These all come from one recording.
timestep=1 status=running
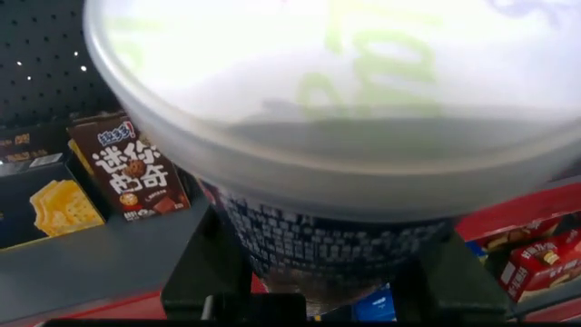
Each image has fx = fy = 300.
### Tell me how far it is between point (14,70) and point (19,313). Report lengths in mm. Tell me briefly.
Roughly 330 mm.

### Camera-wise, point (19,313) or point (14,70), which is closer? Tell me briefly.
Point (19,313), I think.

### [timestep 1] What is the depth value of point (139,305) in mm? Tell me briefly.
About 315 mm.

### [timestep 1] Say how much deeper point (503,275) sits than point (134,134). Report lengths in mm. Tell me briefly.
Looks like 323 mm.

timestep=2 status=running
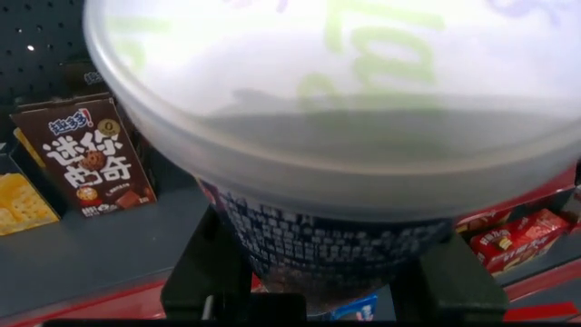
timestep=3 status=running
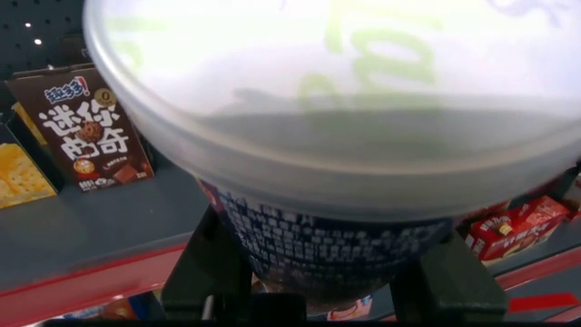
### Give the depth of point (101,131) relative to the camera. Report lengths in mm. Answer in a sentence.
It's roughly 327 mm from the lens.

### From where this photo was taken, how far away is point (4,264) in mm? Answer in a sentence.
I'd estimate 296 mm.

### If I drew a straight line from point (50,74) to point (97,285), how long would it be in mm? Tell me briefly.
Estimated: 211 mm.

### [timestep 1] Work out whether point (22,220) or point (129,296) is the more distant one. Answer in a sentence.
I think point (22,220).

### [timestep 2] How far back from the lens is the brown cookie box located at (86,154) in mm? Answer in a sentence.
That's 319 mm.

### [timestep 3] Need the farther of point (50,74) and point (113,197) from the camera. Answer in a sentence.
The farther one is point (113,197).

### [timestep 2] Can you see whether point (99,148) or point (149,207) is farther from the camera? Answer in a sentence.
Point (149,207) is the farther one.

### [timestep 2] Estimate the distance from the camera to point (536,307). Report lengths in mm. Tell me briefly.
Roughly 1015 mm.

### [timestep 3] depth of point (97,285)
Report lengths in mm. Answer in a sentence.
I'd estimate 296 mm.

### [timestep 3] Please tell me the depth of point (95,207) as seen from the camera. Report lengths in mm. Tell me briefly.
351 mm from the camera.

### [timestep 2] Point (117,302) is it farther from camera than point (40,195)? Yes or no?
No

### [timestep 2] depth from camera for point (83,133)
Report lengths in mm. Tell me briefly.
Roughly 304 mm.

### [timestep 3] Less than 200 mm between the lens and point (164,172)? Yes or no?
No

